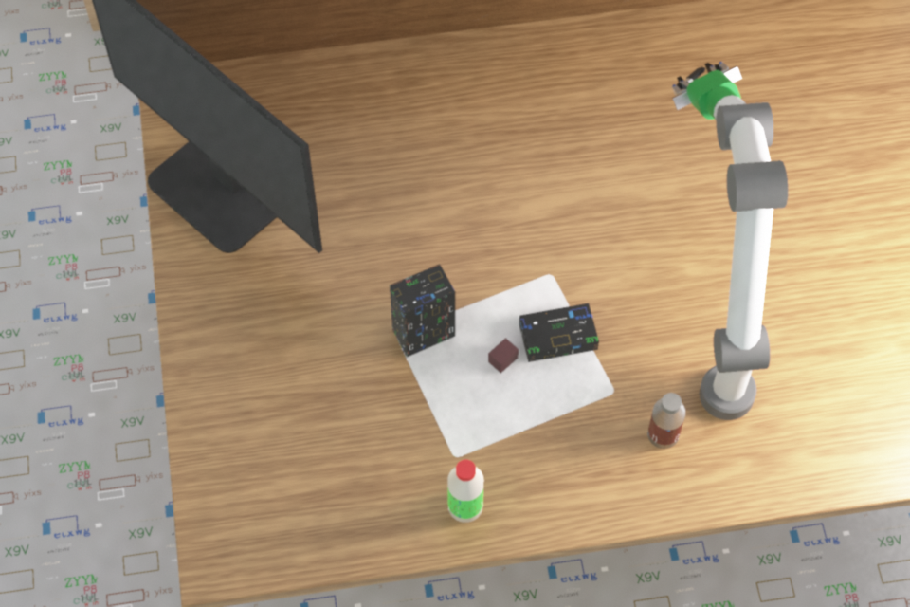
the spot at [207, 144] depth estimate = 9 feet
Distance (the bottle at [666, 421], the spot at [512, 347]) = 1 foot
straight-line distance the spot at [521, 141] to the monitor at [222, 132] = 2 feet
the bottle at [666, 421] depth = 9 feet
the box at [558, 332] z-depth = 9 feet
